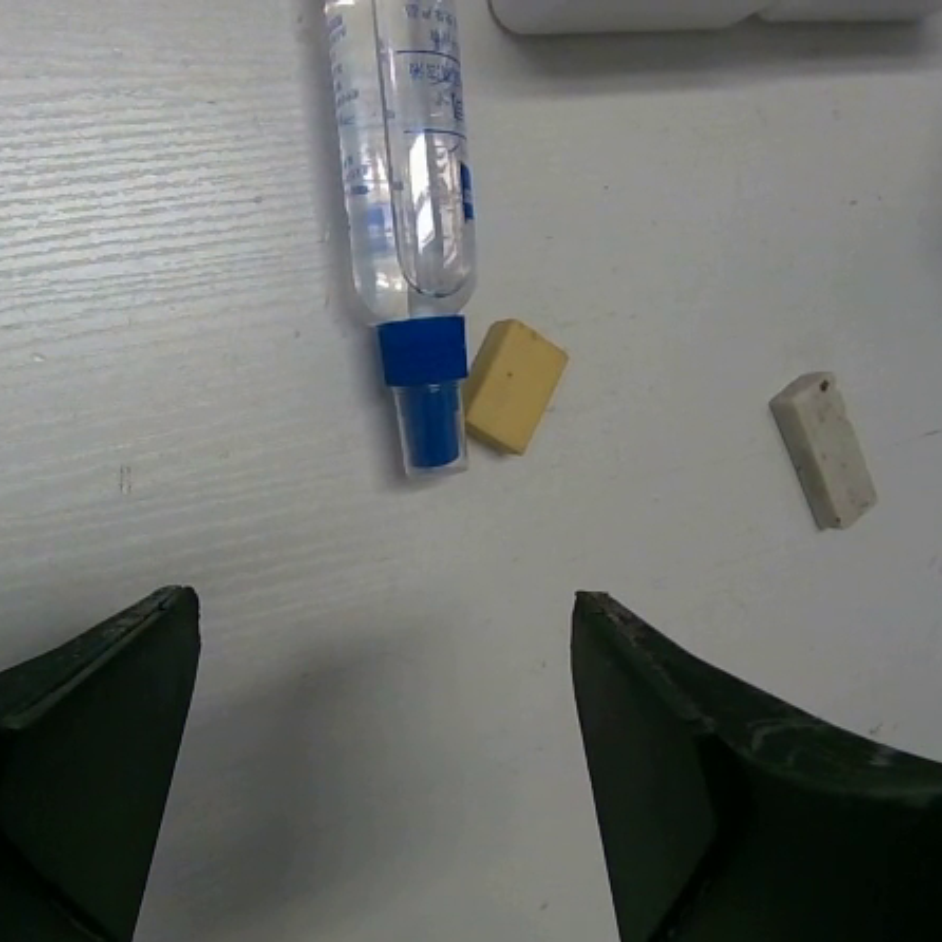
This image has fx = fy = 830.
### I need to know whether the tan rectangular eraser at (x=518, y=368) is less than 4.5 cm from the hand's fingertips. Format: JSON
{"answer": false}

